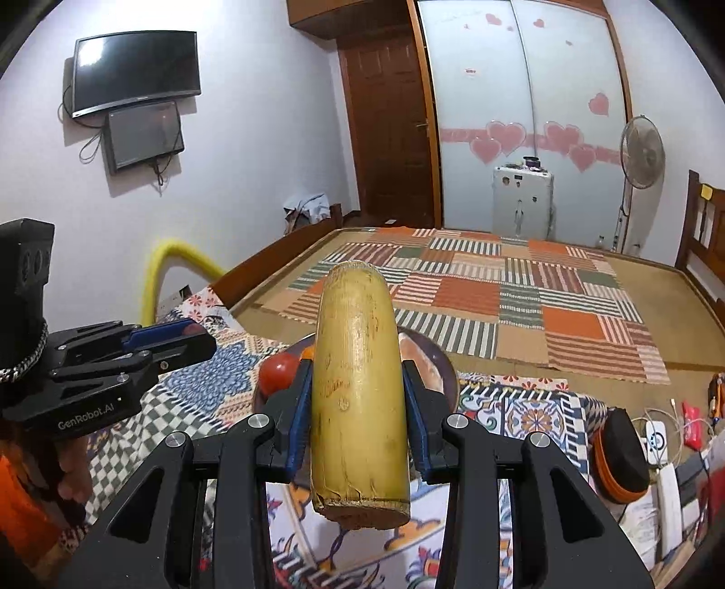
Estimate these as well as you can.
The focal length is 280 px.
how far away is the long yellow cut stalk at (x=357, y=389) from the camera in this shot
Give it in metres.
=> about 0.087 metres
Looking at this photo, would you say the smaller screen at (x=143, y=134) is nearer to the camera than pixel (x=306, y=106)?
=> yes
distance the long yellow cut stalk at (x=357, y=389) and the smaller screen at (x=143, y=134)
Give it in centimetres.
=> about 140.8 centimetres
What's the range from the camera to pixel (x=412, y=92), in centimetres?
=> about 199.6 centimetres
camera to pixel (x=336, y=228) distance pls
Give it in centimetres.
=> about 139.9 centimetres
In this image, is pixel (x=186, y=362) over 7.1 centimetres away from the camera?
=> yes
